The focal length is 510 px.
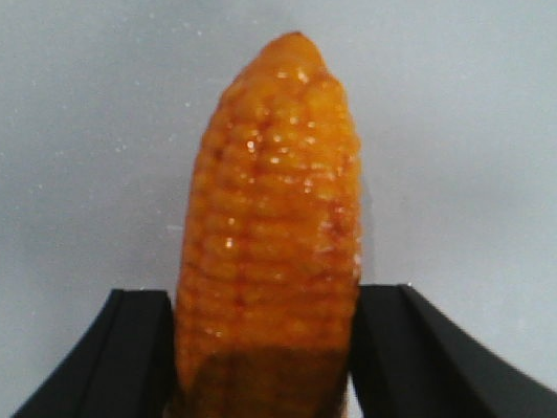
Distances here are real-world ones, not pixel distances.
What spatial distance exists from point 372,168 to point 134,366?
0.274 ft

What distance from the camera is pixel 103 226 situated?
14.3 cm

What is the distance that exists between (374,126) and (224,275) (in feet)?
0.213

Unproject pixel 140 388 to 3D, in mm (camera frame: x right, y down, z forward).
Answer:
(-22, 28, 82)

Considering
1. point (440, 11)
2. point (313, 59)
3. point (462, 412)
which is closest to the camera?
point (462, 412)

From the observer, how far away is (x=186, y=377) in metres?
0.102

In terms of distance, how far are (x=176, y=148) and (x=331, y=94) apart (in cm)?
5.2

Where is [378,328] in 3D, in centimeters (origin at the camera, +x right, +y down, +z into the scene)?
(1.9, 2.2, 9.9)

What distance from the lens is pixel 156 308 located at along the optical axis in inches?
4.01

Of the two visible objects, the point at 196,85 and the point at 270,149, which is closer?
the point at 270,149

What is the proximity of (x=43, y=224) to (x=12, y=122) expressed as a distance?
0.096 ft

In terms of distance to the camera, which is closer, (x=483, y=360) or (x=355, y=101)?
(x=483, y=360)

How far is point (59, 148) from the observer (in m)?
0.138

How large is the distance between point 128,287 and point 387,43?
98 millimetres

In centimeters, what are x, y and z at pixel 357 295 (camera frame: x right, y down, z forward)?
(1.6, 1.8, 10.8)

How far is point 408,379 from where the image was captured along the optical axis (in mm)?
87

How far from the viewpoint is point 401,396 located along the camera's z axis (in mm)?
84

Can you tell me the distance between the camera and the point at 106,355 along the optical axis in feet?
0.289

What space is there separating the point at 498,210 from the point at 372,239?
35 millimetres

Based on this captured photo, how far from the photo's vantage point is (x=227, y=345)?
99 millimetres

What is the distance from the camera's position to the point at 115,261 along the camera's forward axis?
14.5 cm

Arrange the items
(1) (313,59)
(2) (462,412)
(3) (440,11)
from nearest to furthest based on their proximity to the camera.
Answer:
1. (2) (462,412)
2. (1) (313,59)
3. (3) (440,11)

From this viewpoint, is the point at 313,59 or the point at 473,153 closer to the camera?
the point at 313,59
